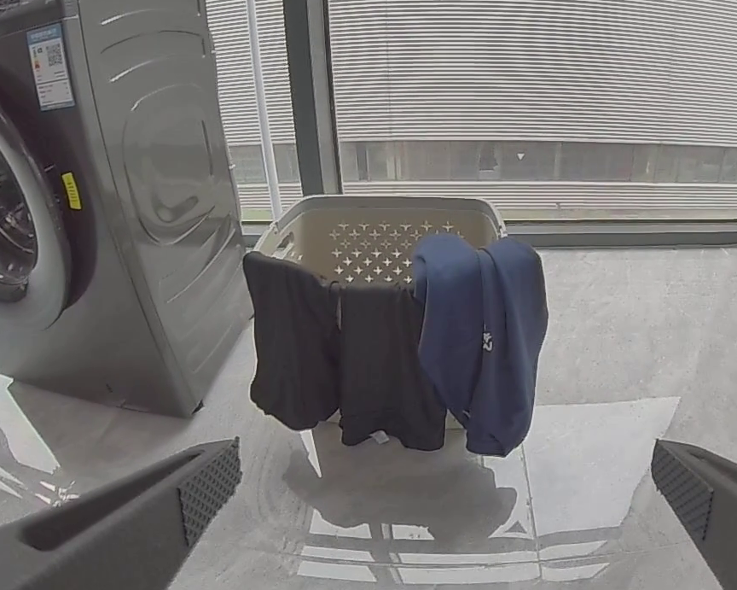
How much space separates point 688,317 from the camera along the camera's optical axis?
36.75 inches

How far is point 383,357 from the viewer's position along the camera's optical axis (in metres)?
0.64

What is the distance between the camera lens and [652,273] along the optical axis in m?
1.11

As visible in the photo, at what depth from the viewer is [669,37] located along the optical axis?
0.95 metres

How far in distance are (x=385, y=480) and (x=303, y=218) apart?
18.90 inches

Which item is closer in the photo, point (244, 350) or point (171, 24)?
point (171, 24)

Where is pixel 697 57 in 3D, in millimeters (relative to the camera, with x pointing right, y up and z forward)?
(956, 674, 958)

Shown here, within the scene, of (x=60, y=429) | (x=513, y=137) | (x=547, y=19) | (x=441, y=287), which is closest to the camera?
(x=441, y=287)

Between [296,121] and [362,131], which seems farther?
[362,131]

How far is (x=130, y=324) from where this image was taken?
0.71 meters

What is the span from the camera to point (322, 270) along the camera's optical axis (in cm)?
89.4

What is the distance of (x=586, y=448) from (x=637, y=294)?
53.8 centimetres

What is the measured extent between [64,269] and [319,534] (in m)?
0.54

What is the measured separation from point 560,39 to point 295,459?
1202 millimetres

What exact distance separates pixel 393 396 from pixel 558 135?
37.47 inches

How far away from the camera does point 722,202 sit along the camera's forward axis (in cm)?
119.8

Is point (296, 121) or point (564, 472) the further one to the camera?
point (296, 121)

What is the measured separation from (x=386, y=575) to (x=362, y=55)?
1191 millimetres

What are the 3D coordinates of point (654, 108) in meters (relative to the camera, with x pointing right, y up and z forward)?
(0.847, 0.537, 1.072)

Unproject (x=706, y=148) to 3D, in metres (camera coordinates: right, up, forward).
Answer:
(1.068, 0.436, 1.107)

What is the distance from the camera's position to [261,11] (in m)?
1.07

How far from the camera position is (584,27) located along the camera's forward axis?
3.229 feet

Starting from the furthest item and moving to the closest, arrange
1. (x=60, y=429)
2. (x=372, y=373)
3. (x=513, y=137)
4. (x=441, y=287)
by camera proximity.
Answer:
1. (x=513, y=137)
2. (x=60, y=429)
3. (x=372, y=373)
4. (x=441, y=287)
